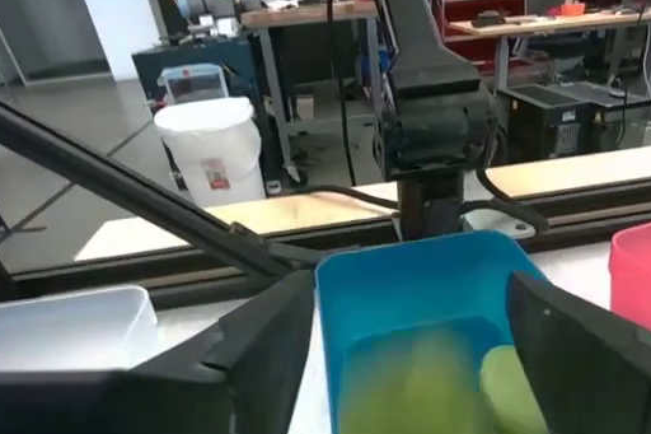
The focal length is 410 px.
1. is the gripper left of the teal basket seen at x=420, y=284? (yes/no)
yes
2. Does the gripper overshoot the teal basket seen at x=420, y=284 with its fingertips when it advances 10 centimetres in its pointing direction? (yes/no)
no
